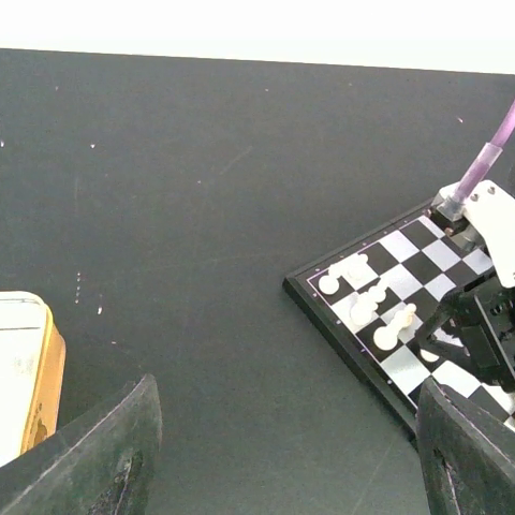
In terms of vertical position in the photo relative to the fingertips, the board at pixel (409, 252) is further up.
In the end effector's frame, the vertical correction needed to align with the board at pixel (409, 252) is 10.5 cm down.
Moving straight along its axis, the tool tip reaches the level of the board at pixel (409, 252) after 31.6 cm.
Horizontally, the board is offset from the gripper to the right.
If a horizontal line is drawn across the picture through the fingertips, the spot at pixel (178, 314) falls above it.
